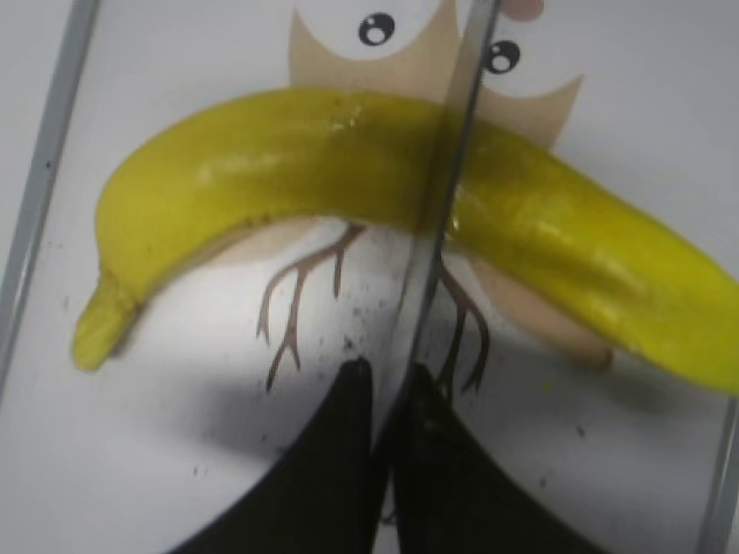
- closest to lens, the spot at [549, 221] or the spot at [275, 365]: spot at [549, 221]
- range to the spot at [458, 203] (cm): 13.2
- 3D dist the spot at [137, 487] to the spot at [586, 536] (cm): 12.8
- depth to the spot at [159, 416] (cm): 16.2
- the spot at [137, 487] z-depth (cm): 16.1
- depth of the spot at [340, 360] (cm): 16.2
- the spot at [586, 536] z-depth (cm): 16.3
